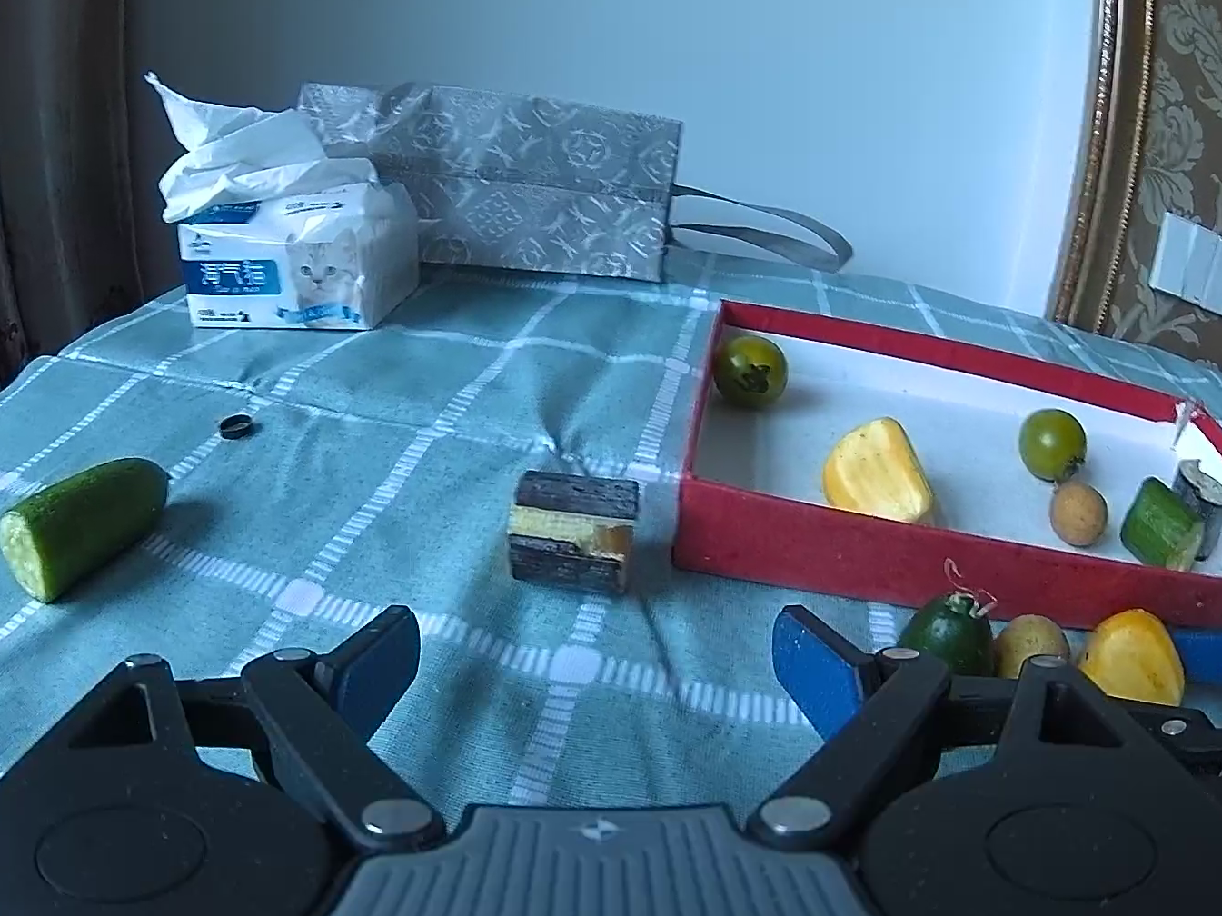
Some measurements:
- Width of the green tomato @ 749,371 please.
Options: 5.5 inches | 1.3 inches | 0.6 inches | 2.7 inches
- 1.3 inches
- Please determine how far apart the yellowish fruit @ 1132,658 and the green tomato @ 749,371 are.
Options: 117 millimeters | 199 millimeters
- 199 millimeters
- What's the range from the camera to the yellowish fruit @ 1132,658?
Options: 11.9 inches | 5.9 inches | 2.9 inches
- 5.9 inches
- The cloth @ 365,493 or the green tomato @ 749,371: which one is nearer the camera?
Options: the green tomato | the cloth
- the cloth
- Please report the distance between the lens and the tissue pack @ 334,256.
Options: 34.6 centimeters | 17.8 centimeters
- 34.6 centimeters
